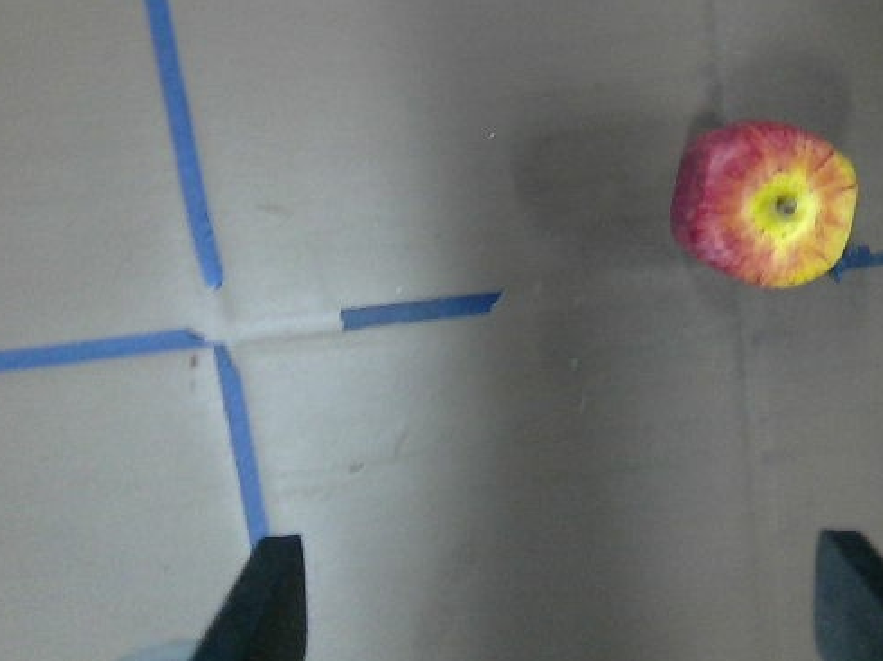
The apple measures 6.9 centimeters across.
